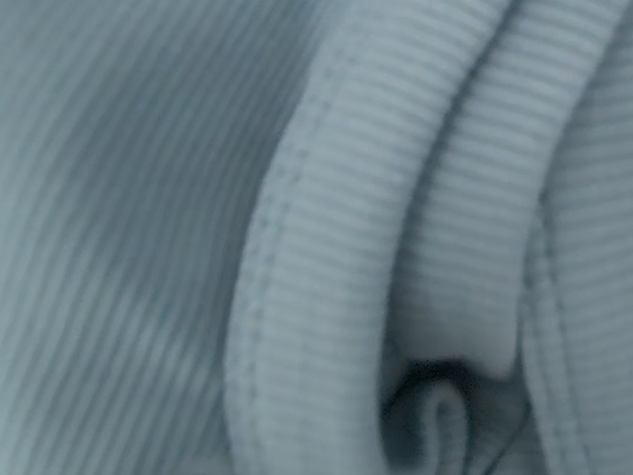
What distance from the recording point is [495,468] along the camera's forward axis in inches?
2.85

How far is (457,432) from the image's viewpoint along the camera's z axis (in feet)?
0.240

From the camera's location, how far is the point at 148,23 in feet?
0.201

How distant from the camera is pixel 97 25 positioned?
6.2cm

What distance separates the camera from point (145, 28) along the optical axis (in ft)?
0.201
